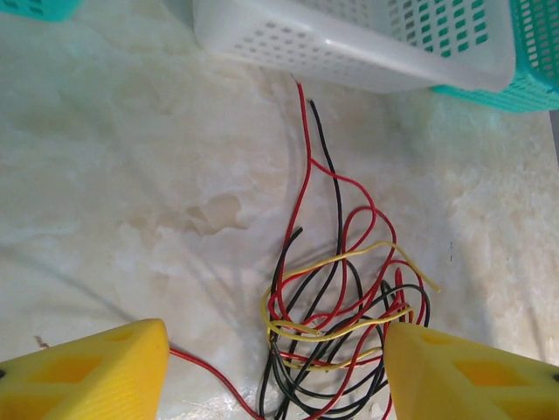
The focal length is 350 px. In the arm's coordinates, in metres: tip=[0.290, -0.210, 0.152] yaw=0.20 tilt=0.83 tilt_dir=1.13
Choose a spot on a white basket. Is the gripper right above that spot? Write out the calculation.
White basket: pixel (377, 45)
Where the gripper would land: (151, 301)
Error right in the picture ≈ 0.082 m
Error up in the picture ≈ 0.139 m
Picture right, in the arm's axes = (cos(yaw), sin(yaw)) = (cos(0.20), sin(0.20)) = (0.980, 0.199)
Picture up, in the arm's axes = (-sin(yaw), cos(yaw)) = (-0.199, 0.980)
Move = error right * picture right + error up * picture up = 0.082 * (0.980, 0.199) + 0.139 * (-0.199, 0.980) = (0.053, 0.153) m
Target = tip + move = (0.290, -0.210) + (0.053, 0.153) = (0.343, -0.057) m
Length of the move = sqrt(0.053^2 + 0.153^2) = 0.162 m
Lined up (within 0.02 m)? 0.162 >= 0.02, so no
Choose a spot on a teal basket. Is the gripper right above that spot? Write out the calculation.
Teal basket: pixel (533, 91)
Where the gripper would land: (151, 301)
Error right in the picture ≈ 0.313 m
Error up in the picture ≈ 0.189 m
Picture right, in the arm's axes = (cos(yaw), sin(yaw)) = (cos(0.20), sin(0.20)) = (0.980, 0.199)
Picture up, in the arm's axes = (-sin(yaw), cos(yaw)) = (-0.199, 0.980)
Move = error right * picture right + error up * picture up = 0.313 * (0.980, 0.199) + 0.189 * (-0.199, 0.980) = (0.269, 0.248) m
Target = tip + move = (0.290, -0.210) + (0.269, 0.248) = (0.559, 0.038) m
Length of the move = sqrt(0.269^2 + 0.248^2) = 0.366 m
Lined up (within 0.02 m)? 0.366 >= 0.02, so no
